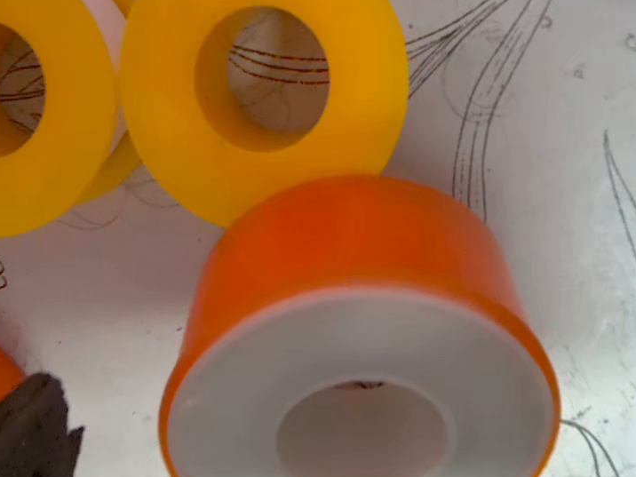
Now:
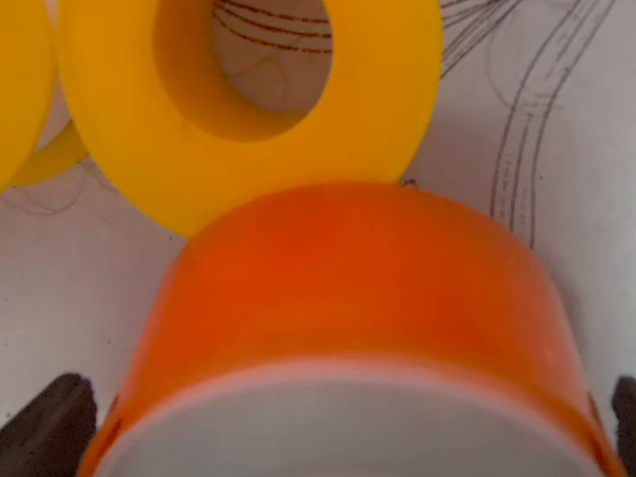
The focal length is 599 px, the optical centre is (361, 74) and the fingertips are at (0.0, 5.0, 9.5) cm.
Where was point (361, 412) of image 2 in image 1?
[367, 324]
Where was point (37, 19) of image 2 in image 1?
[104, 68]
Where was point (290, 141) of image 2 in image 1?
[300, 149]
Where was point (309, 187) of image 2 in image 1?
[316, 181]
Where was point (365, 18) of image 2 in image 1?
[352, 55]
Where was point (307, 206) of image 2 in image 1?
[315, 193]
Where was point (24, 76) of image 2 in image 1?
[93, 113]
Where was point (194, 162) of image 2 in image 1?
[228, 170]
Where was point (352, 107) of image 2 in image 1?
[344, 121]
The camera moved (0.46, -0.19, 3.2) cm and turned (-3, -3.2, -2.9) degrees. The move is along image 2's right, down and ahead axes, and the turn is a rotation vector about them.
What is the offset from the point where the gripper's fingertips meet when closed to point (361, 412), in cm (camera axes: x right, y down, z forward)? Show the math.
Match in image 1: (367, 324)
Lens distortion: small
With the camera's turn undone = (367, 324) rotated by (3, 3.2, 2.9) degrees = (388, 289)
Shift in y = 289 - 412 = -123 px
Pixels from centre = 289 - 74 = 215 px
Depth = (focal length * move down - pixels from centre * move ahead) / shift = (599 * (-0.19) - 215 * 3.2) / (-123) = (-113.81 - 688) / (-123) = -801.81 / (-123) = 6.5 cm
Right of the camera: about 0.0 cm
Down from the camera: about 3.4 cm
Offset = (right, down, depth) - fingertips = (0.0, 3.4, 6.5) - (0.0, 5.0, 9.5) = (0.0, -1.6, -3.0) cm
Between the fingers? no
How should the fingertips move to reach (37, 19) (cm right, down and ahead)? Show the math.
Match in image 1: (104, 68)
Lens distortion: small
With the camera's turn undone = (104, 68) rotated by (3, 3.2, 2.9) degrees = (144, 25)
Shift in x = 144 - 37 = 107 px
Pixels from centre = 144 - 361 = -217 px
Depth = (focal length * move right - pixels from centre * move ahead) / shift = (599 * 0.46 - (-217) * 3.2) / 107 = (275.54 - (-694.4)) / 107 = 969.94 / 107 = 9.1 cm
Right of the camera = (x - centre x) * depth / focal length = (37 - 361) * 9.1 / 599 = -4.9 cm
Down from the camera = (y - centre y) * depth / focal length = (19 - 74) * 9.1 / 599 = -0.8 cm
Offset = (right, down, depth) - fingertips = (-4.9, -0.8, 9.1) - (0.0, 5.0, 9.5) = (-4.9, -5.8, -0.4) cm
Between the fingers? no
